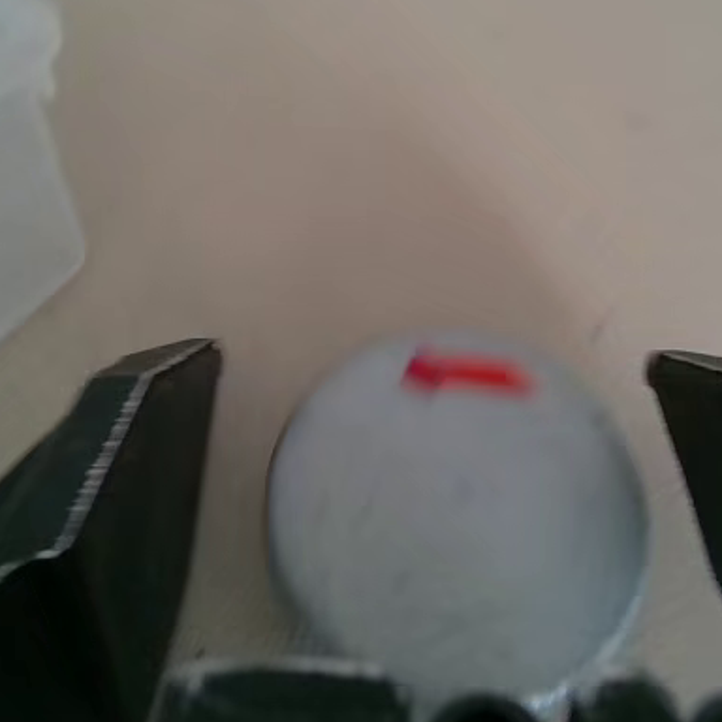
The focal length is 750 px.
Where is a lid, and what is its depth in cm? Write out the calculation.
Location: (457, 501)
Edge pixels: (268, 496), (647, 538)
Apparent span = sqrt((647 - 268)^2 + (538 - 496)^2) = 381 px
Real span: about 4.4 cm
Depth = focal length * real span / apparent span = 750 * 4.4 / 381 = 8.7 cm
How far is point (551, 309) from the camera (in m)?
0.147
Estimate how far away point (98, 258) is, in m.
0.144
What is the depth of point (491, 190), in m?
0.166
